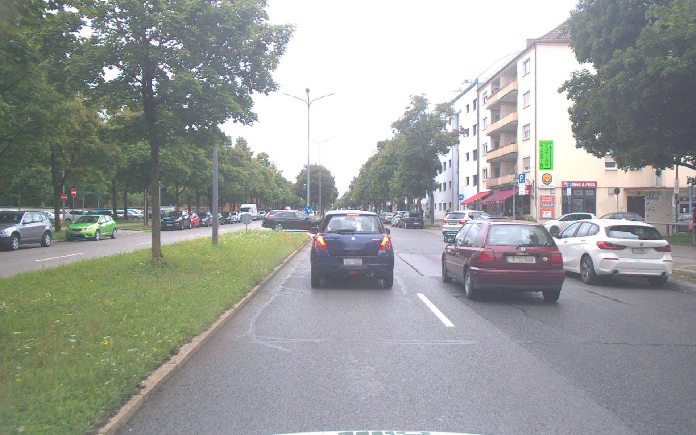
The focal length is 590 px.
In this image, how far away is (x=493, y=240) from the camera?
9.66 m

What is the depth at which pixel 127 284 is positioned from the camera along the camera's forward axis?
1017 cm

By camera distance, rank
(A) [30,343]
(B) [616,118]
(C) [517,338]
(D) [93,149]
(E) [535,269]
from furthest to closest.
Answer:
(D) [93,149] > (B) [616,118] > (E) [535,269] > (C) [517,338] > (A) [30,343]

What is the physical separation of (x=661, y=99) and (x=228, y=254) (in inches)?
593

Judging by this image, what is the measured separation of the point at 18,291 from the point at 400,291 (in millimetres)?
6655

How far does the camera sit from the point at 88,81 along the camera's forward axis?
11.5 m

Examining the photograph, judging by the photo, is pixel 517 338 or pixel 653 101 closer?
pixel 517 338

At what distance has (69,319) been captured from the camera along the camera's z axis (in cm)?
678

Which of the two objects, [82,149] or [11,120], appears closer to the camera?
[11,120]

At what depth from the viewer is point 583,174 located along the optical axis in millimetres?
49244

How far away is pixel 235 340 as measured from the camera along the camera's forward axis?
6883 millimetres

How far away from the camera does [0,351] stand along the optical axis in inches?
214

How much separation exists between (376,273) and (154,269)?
4689 millimetres

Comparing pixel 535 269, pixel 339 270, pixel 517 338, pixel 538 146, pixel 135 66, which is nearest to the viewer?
pixel 517 338

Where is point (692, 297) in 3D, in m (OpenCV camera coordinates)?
(6.70, 1.57, 11.58)

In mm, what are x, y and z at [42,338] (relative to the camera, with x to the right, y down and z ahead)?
(-3257, 1239, 6117)

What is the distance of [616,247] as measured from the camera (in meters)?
12.8

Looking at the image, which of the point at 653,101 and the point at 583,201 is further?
the point at 583,201

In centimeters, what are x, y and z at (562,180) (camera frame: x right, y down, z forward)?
(1754, -265, 4910)

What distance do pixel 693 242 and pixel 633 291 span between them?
1390cm

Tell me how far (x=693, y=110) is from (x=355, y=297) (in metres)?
14.0

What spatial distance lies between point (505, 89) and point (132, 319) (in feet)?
178

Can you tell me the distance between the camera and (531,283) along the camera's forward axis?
9.43 metres
